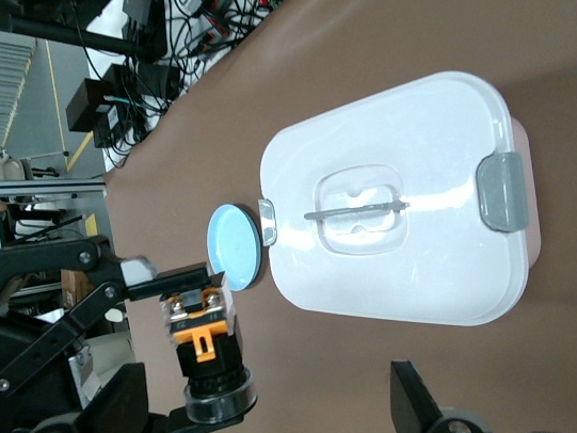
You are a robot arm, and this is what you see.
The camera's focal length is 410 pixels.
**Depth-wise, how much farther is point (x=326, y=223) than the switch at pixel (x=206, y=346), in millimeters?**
259 millimetres

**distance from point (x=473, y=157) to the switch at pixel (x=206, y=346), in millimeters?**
271 millimetres

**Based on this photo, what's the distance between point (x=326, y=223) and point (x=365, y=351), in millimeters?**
258 millimetres

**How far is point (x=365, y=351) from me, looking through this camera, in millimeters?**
635 millimetres

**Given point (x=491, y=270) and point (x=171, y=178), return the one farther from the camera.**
point (x=171, y=178)

